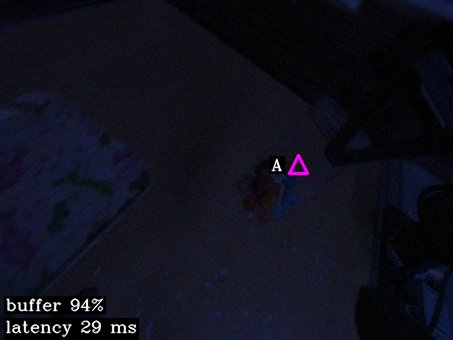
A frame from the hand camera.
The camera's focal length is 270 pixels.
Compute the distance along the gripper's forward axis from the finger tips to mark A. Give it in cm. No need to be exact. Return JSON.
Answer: {"estimate_cm": 14}
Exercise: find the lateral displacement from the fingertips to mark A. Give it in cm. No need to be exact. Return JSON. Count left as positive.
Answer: {"left_cm": -6}
